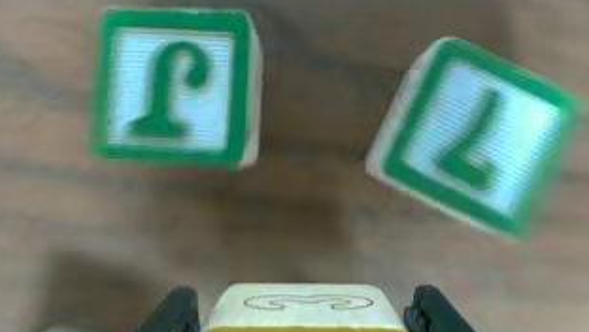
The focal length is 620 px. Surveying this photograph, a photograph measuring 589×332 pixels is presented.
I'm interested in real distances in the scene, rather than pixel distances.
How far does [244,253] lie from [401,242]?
0.121ft

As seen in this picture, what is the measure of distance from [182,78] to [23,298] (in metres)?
0.072

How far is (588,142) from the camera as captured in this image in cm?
14.6

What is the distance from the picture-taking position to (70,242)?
14.8 cm

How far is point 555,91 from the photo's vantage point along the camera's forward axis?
11.7 centimetres

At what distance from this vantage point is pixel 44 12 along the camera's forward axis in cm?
14.9

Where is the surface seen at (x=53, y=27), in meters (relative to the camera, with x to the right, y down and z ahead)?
(-0.059, -0.034, 0.149)

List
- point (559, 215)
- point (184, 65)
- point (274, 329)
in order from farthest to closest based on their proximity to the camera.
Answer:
point (559, 215) > point (184, 65) > point (274, 329)

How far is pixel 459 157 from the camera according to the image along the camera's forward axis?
117 millimetres

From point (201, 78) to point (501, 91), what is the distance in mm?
58

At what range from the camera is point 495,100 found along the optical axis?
117mm

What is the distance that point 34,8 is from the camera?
0.487 ft

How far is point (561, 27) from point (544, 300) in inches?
2.57

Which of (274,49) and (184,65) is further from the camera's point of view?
(274,49)

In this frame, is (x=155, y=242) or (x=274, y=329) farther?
(x=155, y=242)

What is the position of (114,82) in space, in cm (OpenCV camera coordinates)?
(-3.5, -1.6, 11.8)

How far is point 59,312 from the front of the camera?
148mm

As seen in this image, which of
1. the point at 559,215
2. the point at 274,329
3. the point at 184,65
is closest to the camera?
the point at 274,329

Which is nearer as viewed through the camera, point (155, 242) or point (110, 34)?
point (110, 34)

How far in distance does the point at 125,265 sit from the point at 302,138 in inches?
2.03

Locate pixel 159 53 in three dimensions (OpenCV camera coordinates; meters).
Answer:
(-0.026, -0.022, 0.117)

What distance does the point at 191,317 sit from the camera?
0.307ft
